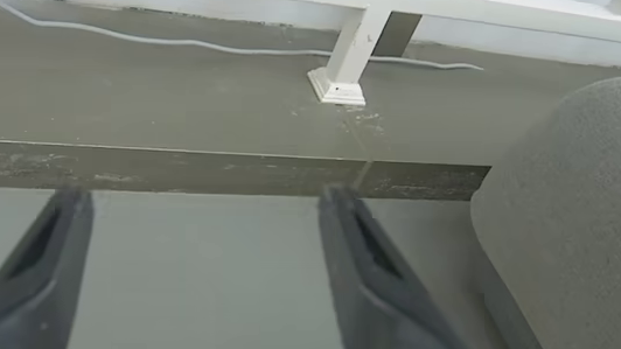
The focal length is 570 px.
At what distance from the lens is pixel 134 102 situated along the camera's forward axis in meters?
0.699

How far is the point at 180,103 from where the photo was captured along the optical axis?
2.381 feet

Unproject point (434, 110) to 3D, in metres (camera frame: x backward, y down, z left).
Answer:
(-0.915, -0.097, -0.181)

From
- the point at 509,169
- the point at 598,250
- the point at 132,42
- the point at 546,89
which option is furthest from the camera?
the point at 546,89

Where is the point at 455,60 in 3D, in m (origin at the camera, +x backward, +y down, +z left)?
(-1.068, -0.201, -0.246)

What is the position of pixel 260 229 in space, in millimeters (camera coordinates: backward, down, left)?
(-712, 67, 62)

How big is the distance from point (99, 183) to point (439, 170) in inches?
18.00

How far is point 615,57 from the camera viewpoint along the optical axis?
4.066 ft

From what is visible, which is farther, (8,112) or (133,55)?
(133,55)

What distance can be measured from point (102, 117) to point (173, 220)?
6.00 inches

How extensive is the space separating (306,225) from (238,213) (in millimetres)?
88

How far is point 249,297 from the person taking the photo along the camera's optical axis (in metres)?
0.635

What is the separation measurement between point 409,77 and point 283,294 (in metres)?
0.468

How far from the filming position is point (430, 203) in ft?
2.835

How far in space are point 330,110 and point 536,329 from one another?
1.236 ft

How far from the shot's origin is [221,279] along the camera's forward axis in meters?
0.639

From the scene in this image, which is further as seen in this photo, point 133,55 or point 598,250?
point 133,55

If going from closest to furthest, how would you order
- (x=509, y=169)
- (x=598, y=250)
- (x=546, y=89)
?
(x=598, y=250), (x=509, y=169), (x=546, y=89)

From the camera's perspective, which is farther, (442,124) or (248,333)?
(442,124)

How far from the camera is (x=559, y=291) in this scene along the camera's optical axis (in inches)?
22.86

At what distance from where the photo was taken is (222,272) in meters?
0.647

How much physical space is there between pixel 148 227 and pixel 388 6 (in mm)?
416

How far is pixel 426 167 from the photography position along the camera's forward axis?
816 mm
